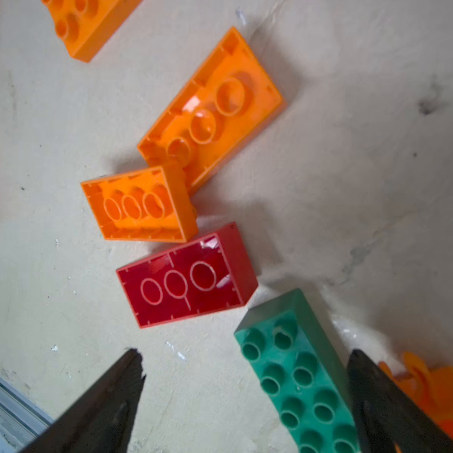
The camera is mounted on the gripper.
If you read the photo like a line of Hebrew text, does the green brick seen at [297, 377] come after or before the middle?
before
Is the green brick seen at [297, 377] neither left of the centre nor in the exact middle of the photo?
yes
If y grows downward from the top of the photo, does the green brick seen at [297, 377] have a smaller y than the red brick seen at [186, 276]?
no
To crop the green brick seen at [297, 377] out of the photo while keeping the red brick seen at [186, 276], which edge should you trim from: bottom or top?
bottom
